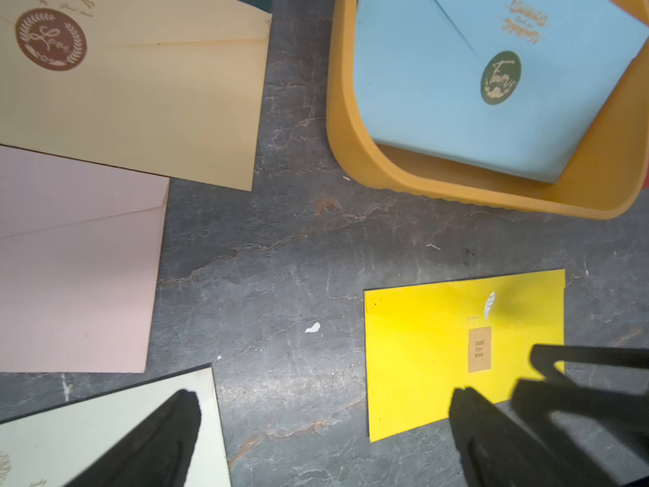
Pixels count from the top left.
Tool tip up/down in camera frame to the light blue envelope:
up
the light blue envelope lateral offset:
right by 111 millimeters
